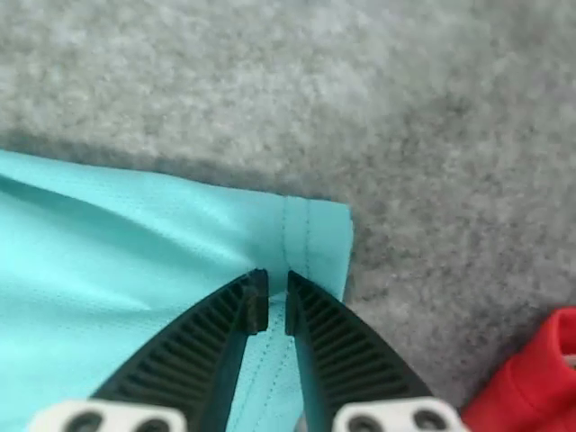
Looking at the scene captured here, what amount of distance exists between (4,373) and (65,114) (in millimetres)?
83

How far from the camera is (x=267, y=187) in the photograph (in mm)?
118

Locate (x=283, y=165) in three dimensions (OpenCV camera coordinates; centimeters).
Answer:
(-0.4, -1.5, 11.7)

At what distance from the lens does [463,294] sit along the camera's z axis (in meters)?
0.132

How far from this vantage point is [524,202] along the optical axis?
12.3cm

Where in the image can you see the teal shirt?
[109, 271]

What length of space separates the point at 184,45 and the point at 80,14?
2.7 cm

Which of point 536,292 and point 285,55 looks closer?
point 285,55

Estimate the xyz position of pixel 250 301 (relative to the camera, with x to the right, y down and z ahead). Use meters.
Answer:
(-0.013, 0.024, 0.113)

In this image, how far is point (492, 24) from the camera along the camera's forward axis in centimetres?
10.8

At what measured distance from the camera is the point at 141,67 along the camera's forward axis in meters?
0.108

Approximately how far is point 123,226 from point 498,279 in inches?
4.55

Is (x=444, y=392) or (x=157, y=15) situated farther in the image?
(x=444, y=392)

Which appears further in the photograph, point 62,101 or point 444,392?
point 444,392

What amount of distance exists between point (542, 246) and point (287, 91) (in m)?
0.092

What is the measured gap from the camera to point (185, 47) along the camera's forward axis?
0.107m

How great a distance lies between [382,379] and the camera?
87mm

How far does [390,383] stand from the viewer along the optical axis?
0.280 feet
